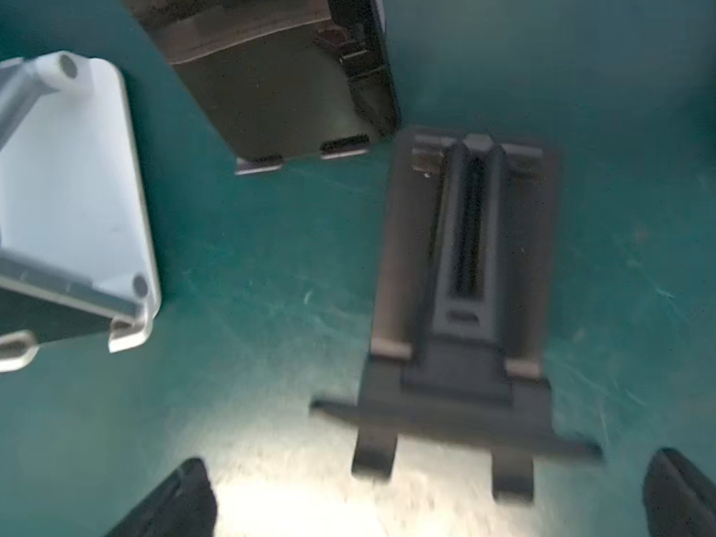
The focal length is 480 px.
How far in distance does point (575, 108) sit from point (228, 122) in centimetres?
13.8

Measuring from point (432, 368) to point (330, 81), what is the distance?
3.90 inches

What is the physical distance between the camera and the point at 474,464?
0.209 m

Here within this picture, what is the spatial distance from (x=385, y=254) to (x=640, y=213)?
4.15 inches

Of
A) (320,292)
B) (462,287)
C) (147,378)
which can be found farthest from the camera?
(147,378)

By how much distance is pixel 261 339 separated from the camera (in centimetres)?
22.3

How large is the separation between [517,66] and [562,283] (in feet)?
0.284

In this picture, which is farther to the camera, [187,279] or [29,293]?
[187,279]

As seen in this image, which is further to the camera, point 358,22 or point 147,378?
point 147,378

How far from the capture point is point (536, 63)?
7.27 inches

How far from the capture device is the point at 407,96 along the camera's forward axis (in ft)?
0.649

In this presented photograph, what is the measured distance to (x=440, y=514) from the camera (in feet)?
0.703

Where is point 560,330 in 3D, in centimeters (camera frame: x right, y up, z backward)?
(8.5, -2.3, -19.5)

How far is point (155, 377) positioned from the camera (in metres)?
0.236

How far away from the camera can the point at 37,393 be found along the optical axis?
0.818 ft

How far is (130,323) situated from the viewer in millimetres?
210

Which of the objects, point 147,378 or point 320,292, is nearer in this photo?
point 320,292

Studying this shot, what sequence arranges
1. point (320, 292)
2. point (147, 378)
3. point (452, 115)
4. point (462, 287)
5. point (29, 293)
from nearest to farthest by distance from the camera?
point (462, 287) → point (29, 293) → point (452, 115) → point (320, 292) → point (147, 378)

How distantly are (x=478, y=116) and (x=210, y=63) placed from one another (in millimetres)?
104

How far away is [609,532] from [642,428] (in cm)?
4.2

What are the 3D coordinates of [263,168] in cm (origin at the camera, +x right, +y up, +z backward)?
(-3.9, 4.1, -20.9)

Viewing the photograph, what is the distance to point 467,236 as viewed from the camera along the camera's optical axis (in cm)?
14.8

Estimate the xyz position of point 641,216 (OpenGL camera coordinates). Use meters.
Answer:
(0.116, 0.020, -0.183)
